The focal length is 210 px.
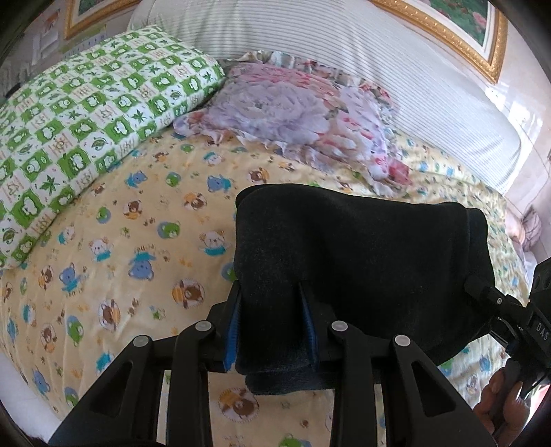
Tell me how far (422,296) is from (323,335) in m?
0.079

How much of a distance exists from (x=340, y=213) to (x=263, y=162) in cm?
20.7

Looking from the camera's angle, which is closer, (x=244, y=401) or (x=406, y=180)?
(x=244, y=401)

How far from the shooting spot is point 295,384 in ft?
0.312

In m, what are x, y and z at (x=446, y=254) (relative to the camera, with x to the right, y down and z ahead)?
(0.125, 0.017, 0.112)

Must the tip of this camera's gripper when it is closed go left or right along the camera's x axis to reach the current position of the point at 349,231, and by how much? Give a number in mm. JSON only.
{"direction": "right", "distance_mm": 50}

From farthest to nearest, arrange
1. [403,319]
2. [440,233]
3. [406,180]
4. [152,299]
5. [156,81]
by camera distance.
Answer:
[406,180]
[156,81]
[152,299]
[440,233]
[403,319]

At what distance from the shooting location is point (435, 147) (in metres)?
0.441

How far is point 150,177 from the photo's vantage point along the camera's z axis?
26.2cm

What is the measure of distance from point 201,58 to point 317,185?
1.263 feet

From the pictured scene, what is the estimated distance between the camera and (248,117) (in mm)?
339

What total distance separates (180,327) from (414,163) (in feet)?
1.827

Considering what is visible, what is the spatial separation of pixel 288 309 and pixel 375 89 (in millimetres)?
549

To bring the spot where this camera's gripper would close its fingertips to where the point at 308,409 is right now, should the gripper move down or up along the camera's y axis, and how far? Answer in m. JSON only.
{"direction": "down", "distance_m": 0.114}

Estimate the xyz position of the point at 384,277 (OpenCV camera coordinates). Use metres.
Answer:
(0.069, 0.028, 0.113)

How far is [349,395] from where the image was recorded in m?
0.045

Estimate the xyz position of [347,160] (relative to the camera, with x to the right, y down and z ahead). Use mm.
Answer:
(138, -127, 348)

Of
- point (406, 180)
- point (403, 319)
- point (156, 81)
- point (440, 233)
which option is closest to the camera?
point (403, 319)

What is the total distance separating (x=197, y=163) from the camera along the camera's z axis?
29.3 centimetres

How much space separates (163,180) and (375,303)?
0.286 m

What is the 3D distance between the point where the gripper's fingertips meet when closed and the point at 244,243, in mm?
32

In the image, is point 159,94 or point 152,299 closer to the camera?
point 152,299

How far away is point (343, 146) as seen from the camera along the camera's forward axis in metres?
0.340

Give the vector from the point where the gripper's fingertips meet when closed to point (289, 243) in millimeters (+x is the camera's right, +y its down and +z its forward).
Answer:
(11, -27, -1)

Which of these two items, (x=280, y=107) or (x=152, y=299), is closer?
(x=152, y=299)

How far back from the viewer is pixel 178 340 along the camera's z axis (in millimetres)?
67

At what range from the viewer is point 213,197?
26.0 cm
